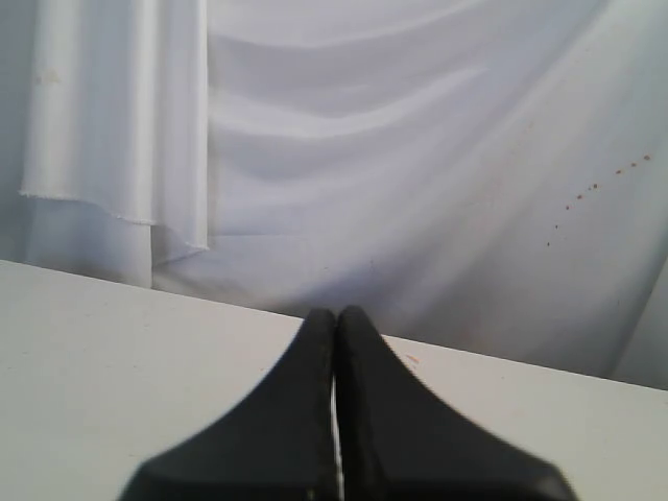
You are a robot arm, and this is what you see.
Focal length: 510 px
- the surface at (102, 284) distance from lens: 72.9 cm
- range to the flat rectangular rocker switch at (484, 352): no flat rectangular rocker switch visible
- the surface at (425, 196) observed depth: 82.5 cm
- pixel of the white curtain: (418, 157)
